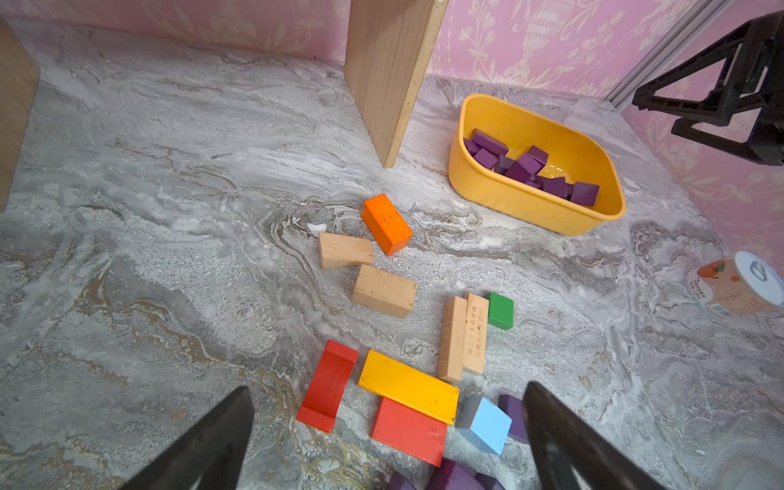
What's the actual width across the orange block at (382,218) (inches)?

Roughly 1.5in.

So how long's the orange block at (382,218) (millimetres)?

Roughly 64mm.

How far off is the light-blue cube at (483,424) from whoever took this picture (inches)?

Roughly 9.1in.

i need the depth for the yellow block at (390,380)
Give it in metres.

Roughly 0.243m.

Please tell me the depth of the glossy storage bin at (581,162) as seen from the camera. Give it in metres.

Roughly 0.450m.

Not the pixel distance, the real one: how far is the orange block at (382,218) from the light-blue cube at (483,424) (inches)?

Roughly 8.0in.

